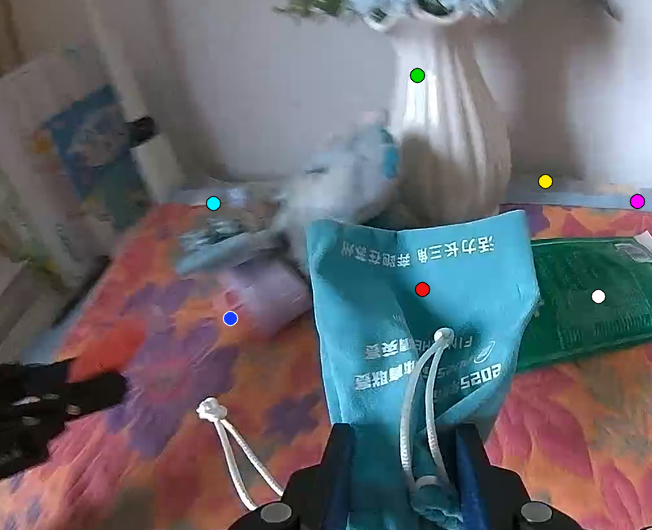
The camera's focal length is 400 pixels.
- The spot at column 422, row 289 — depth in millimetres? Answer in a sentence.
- Along the camera's viewing axis, the spot at column 422, row 289 is 122mm out.
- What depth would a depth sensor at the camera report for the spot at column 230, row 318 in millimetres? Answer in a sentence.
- Seen from the camera, the spot at column 230, row 318 lies at a depth of 286mm.
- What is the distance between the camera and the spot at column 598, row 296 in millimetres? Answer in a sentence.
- Relative to the camera, the spot at column 598, row 296 sits at a depth of 190mm.
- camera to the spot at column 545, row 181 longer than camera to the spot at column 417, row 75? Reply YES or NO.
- YES
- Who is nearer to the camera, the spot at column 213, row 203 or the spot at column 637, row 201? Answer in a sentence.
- Weighing the spot at column 213, row 203 against the spot at column 637, row 201 for camera distance, the nearer is the spot at column 637, row 201.
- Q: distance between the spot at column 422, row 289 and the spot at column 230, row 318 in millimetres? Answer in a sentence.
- A straight line from the spot at column 422, row 289 to the spot at column 230, row 318 would be 194mm long.
